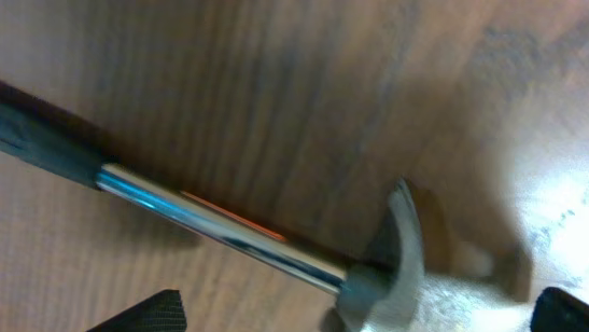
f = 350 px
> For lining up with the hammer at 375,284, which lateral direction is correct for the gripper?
right
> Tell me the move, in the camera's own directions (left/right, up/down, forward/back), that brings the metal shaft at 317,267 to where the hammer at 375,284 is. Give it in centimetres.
1.6 cm right, 0.3 cm down and 0.6 cm back
